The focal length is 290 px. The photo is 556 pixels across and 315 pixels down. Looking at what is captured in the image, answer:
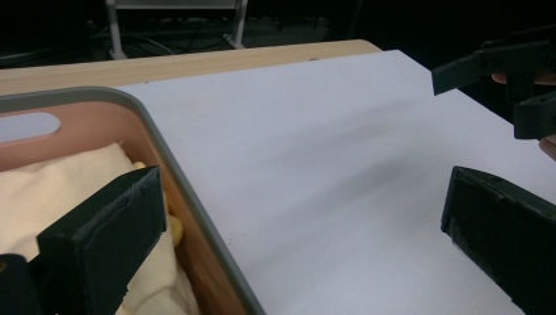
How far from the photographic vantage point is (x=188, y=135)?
1.085 ft

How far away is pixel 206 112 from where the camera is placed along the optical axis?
0.37m

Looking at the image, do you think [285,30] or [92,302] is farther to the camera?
[285,30]

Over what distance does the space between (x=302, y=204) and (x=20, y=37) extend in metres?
1.70

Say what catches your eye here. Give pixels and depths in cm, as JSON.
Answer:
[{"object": "cloth", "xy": [64, 183], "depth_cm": 21.8}]

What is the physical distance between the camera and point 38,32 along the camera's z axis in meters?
1.28

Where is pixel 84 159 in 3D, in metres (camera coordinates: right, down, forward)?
(-0.156, 0.001, 0.228)

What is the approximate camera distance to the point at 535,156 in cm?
49.3

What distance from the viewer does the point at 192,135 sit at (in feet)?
1.09

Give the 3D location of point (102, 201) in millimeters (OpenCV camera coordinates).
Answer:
(-40, 10, 64)

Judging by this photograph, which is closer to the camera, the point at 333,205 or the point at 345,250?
the point at 345,250

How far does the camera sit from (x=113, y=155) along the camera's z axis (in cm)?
23.1

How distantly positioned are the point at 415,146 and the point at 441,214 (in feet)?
0.40

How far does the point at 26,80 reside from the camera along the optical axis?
1.177 ft

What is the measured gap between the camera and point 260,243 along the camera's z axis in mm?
261

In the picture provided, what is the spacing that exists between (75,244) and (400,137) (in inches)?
17.57

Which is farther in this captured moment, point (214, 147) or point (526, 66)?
point (214, 147)

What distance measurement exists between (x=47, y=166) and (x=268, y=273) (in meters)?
0.20
